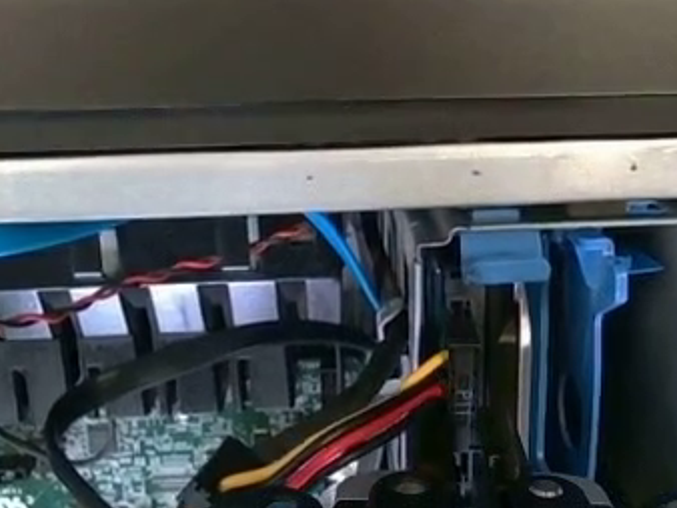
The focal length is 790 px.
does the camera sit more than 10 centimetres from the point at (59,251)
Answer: yes
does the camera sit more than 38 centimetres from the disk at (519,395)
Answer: no
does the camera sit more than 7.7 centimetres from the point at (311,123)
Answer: yes
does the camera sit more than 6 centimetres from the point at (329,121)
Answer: yes
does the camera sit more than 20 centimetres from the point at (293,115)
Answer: no
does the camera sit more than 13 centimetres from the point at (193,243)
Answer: yes
